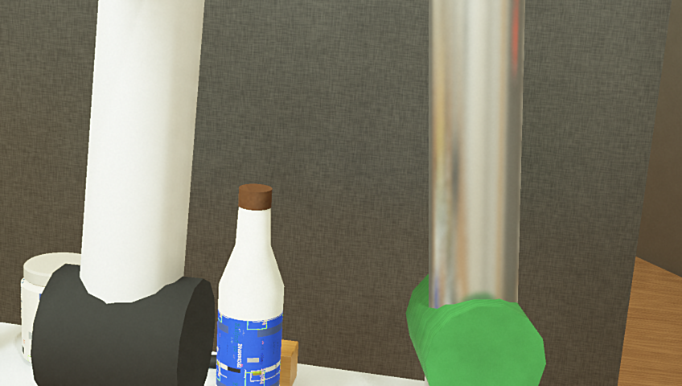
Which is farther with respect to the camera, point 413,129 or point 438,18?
point 413,129

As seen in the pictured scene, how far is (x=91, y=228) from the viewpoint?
645 mm

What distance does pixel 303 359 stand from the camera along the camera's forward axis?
149.3 centimetres

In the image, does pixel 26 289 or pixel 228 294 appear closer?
pixel 228 294

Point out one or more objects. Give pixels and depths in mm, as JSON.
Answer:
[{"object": "bottle", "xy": [251, 299], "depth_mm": 910}]

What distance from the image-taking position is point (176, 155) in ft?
2.116

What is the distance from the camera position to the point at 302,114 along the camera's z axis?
140.4 centimetres

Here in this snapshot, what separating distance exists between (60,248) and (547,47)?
30.34 inches

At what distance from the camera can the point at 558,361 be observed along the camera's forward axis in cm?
141.8

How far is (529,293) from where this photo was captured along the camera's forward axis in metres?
1.402

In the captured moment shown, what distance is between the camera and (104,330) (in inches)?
24.86

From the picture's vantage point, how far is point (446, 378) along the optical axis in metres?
0.832

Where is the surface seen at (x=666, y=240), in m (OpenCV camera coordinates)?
(1.298, 0.191, 4.049)

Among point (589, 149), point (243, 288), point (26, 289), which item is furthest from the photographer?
point (589, 149)

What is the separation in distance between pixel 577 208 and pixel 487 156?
0.595m

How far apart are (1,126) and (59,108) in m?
0.099

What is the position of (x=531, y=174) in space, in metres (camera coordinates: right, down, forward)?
(0.255, -0.025, 1.362)

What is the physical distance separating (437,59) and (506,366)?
25.7cm
